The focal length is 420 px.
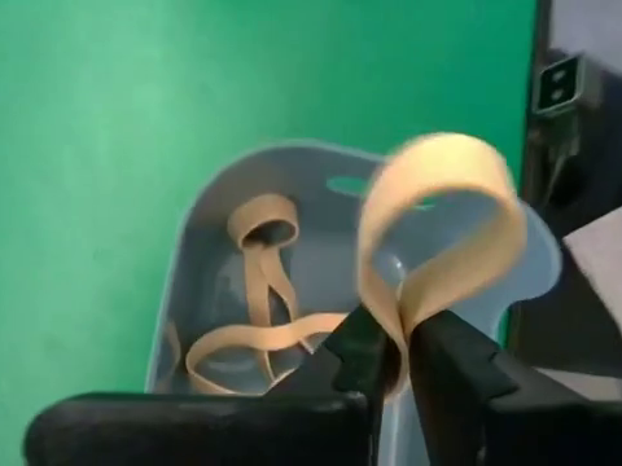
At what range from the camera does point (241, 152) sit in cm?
27.8

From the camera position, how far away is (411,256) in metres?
0.273

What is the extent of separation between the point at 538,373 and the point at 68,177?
256 mm

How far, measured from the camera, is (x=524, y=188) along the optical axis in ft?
1.166

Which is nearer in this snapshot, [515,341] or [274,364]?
[274,364]

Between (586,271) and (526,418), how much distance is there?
0.777 m

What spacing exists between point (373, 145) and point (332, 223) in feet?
0.257

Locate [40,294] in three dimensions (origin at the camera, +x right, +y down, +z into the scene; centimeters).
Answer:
(-14.5, 3.3, 23.6)

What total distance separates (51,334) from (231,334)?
0.095 metres

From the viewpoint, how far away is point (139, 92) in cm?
26.1

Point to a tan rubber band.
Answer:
[445,221]

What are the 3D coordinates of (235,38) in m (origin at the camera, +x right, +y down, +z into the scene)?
(-0.050, -0.129, 0.283)

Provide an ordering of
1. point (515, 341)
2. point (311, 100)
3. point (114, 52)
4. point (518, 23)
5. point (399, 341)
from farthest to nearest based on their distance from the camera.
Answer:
point (518, 23)
point (515, 341)
point (311, 100)
point (114, 52)
point (399, 341)

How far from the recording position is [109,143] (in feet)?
0.830

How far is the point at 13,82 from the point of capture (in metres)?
0.240

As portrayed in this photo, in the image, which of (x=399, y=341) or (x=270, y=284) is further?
(x=270, y=284)

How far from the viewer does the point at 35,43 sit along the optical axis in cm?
24.5

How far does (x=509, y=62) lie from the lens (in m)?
0.363
